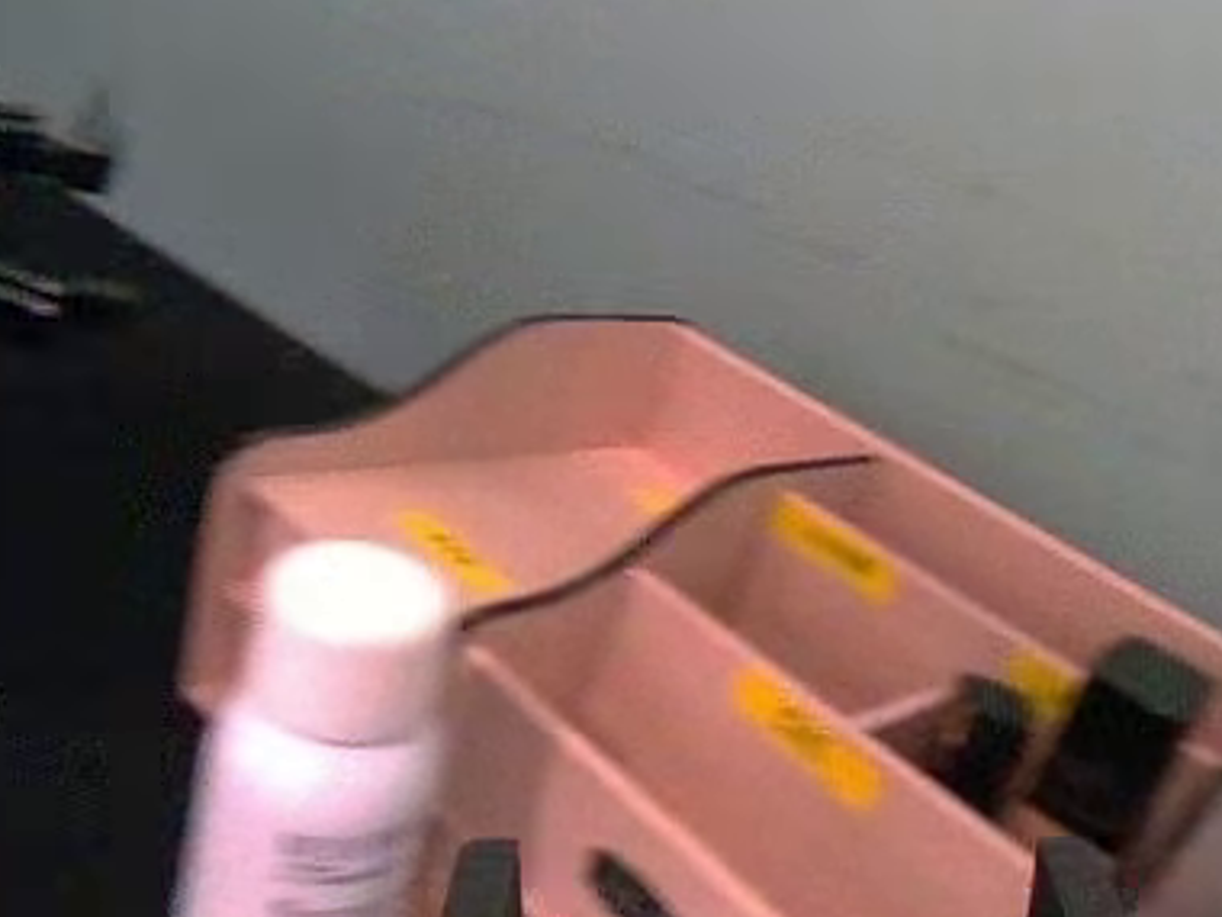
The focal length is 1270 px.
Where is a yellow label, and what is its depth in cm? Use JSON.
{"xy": [766, 699], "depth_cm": 33.7}
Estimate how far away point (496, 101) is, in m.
0.641
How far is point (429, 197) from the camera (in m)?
0.679
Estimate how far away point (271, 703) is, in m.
0.232
